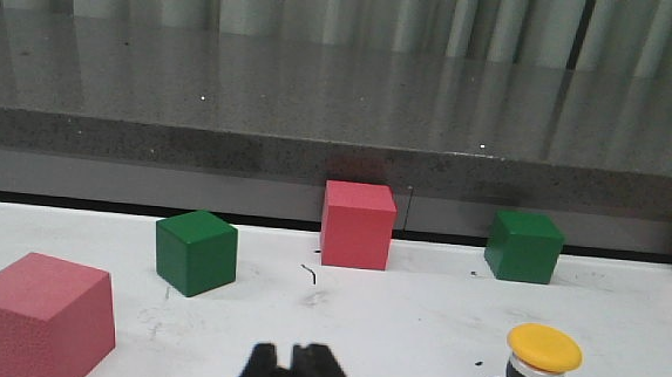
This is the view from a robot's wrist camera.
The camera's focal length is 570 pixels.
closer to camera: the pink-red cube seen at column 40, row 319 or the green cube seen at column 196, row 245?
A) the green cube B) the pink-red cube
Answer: B) the pink-red cube
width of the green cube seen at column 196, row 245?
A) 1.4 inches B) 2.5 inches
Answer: B) 2.5 inches
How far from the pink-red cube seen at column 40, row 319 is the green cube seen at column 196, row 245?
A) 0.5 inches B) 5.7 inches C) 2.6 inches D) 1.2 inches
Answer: B) 5.7 inches
